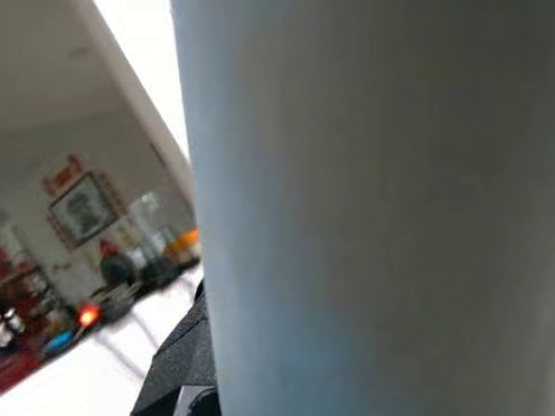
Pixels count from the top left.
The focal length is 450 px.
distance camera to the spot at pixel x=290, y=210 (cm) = 5.3
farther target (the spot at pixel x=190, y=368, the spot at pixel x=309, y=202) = spot at pixel x=190, y=368
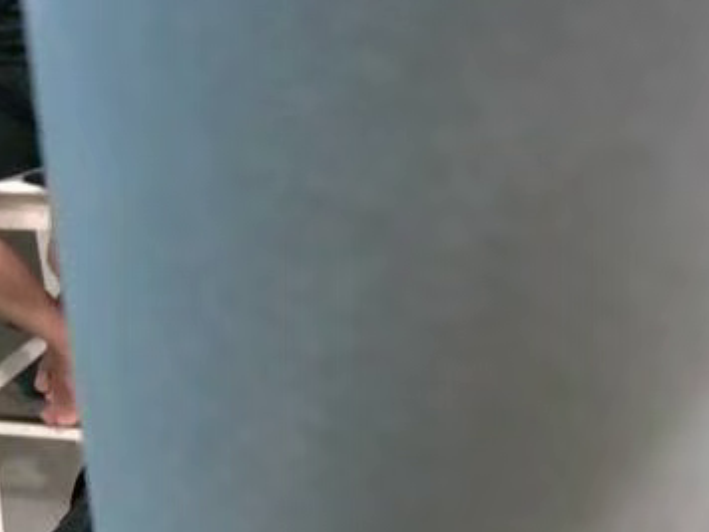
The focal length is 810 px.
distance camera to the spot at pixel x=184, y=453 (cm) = 5.7
